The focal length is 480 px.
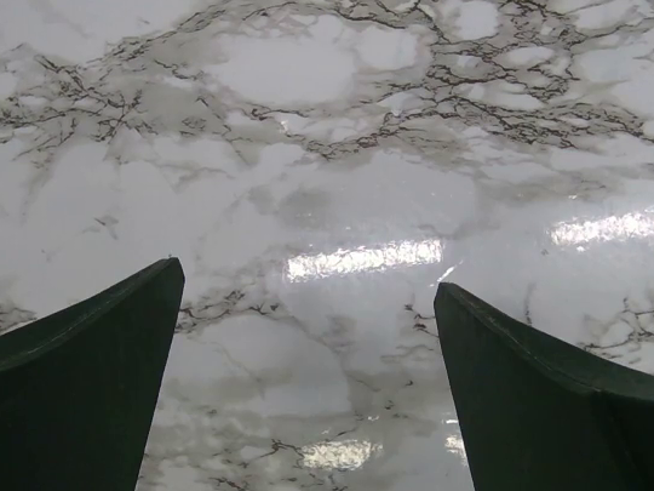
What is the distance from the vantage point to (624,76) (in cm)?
21.8

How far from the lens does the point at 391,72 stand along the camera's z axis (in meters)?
0.239

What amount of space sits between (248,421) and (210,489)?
0.039 metres

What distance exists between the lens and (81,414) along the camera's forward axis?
92mm

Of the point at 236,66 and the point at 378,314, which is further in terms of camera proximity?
the point at 236,66

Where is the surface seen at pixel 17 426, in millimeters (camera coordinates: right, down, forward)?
(-48, 28, 73)

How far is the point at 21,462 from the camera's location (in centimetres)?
7.4

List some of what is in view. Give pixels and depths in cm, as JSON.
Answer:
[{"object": "counter", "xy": [331, 121], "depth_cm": 24.2}]

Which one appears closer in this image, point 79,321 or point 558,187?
point 79,321

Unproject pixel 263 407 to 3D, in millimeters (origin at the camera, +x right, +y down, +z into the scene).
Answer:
(-31, 80, 234)

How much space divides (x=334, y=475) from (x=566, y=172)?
178 mm

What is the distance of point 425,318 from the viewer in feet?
0.734

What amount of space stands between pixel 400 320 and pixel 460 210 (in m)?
0.060

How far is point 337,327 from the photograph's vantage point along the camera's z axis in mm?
231

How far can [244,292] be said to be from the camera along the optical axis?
0.242 m

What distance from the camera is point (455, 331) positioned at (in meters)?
0.131

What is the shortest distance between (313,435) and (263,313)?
0.207 feet

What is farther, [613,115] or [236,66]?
[236,66]
